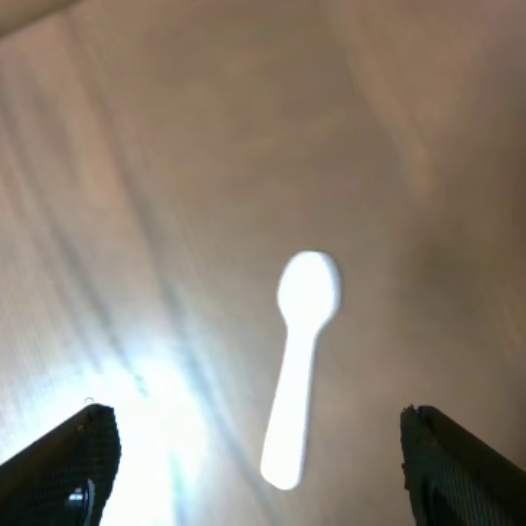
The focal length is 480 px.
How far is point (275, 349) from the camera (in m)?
0.32
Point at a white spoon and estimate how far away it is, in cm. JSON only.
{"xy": [307, 291], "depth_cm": 32.4}
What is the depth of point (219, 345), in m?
0.33
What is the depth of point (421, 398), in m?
0.31
